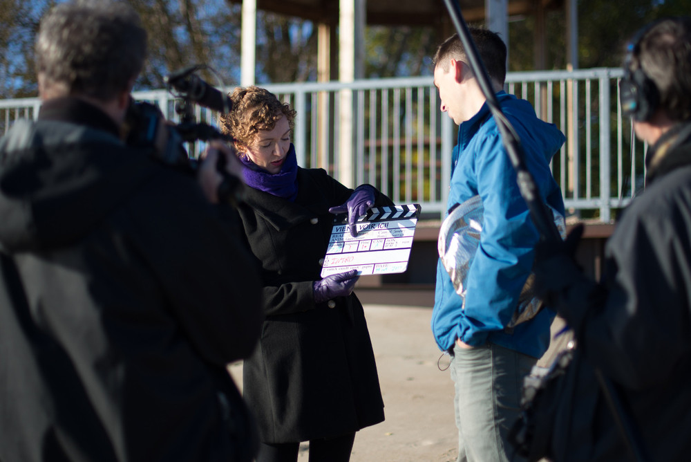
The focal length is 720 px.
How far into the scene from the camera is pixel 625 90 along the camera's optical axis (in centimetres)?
190

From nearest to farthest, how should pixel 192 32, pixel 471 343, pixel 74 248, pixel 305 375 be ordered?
pixel 74 248
pixel 471 343
pixel 305 375
pixel 192 32

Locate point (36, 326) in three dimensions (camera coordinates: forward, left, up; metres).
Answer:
(1.70, 0.73, -0.22)

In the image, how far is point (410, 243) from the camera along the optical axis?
3184mm

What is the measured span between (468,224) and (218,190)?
1214 millimetres

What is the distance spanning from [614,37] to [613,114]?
2190 mm

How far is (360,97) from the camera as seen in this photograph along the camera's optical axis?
9328 millimetres

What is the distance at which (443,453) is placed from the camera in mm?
4730

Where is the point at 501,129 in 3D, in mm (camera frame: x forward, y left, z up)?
(2096, -454, 295)

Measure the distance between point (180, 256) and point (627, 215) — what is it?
1093mm

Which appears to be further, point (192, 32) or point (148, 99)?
point (192, 32)

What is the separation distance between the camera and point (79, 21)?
173 cm

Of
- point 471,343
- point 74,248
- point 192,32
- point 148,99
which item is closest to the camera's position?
point 74,248

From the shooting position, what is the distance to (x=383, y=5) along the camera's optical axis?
39.0ft

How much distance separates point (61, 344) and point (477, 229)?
1612mm

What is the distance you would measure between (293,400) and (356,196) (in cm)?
98

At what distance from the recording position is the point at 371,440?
16.7 ft

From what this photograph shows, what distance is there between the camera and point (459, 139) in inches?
119

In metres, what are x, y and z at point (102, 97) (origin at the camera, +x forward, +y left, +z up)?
(1.76, 0.59, 0.32)

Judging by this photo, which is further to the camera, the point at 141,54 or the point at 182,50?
the point at 182,50

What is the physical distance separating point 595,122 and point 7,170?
15.9 metres

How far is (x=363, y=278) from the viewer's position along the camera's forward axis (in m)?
8.71
